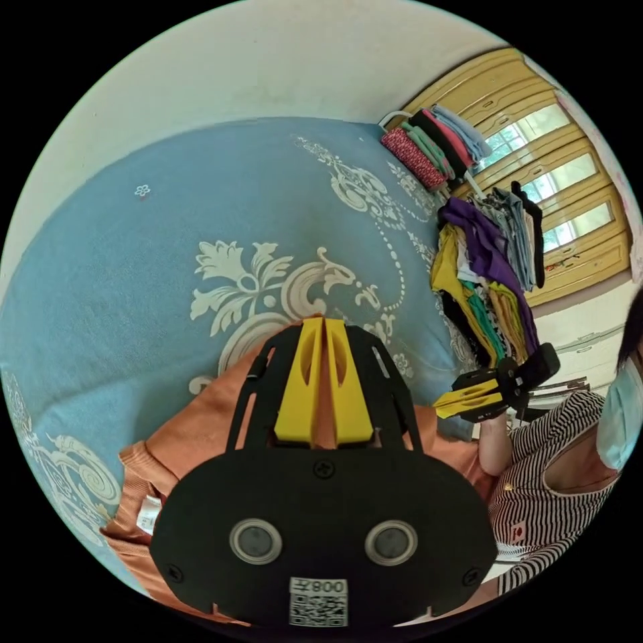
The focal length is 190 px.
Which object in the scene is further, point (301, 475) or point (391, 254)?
point (391, 254)

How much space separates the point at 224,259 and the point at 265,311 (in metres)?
0.073

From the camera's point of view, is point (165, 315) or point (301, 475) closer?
point (301, 475)

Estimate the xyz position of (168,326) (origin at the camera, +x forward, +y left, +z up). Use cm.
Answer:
(13.6, 14.2, 0.1)

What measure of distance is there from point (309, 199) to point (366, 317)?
20.7cm

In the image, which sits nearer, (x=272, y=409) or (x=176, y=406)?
(x=272, y=409)

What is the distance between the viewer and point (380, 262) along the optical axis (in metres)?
0.309

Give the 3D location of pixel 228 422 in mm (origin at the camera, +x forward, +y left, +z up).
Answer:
(134, 81, -80)

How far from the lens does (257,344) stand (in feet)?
0.573

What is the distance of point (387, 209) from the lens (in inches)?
15.09

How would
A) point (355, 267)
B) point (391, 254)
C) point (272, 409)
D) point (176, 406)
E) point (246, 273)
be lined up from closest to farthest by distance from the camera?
point (272, 409)
point (176, 406)
point (246, 273)
point (355, 267)
point (391, 254)

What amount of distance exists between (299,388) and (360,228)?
0.316 meters

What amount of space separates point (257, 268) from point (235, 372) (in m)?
0.114

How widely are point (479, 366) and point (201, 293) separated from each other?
0.664m

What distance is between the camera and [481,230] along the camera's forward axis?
328mm

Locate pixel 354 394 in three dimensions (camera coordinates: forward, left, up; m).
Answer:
(0.076, -0.013, -0.028)

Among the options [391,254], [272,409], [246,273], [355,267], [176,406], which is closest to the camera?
[272,409]

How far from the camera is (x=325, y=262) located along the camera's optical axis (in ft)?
0.808

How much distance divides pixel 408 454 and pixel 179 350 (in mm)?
181

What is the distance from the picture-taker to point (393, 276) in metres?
0.318

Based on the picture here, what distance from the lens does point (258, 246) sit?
200mm

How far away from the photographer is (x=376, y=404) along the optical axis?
0.071 m

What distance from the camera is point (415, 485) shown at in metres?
0.040
